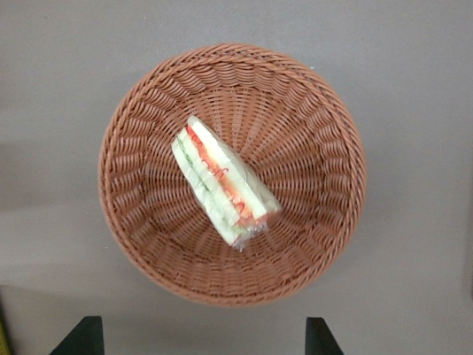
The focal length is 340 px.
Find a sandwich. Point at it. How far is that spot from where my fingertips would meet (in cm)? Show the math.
Where the fingertips would meet: at (207, 321), depth ~ 16.3 cm
Sandwich: at (223, 192), depth ~ 32.5 cm
Forward = object depth - fingertip depth = 32.5 - 16.3 = 16.2 cm
Right of the fingertips ~ 0.4 cm
Down from the fingertips ~ -7.1 cm
Total distance = sqrt(forward**2 + right**2 + down**2) = sqrt(16.2**2 + 0.4**2 + (-7.1)**2) = 17.7 cm
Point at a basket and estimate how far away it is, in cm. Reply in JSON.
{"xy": [137, 225], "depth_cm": 41.6}
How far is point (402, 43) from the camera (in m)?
0.38
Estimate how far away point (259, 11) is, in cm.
37.2
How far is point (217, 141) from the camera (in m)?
0.35
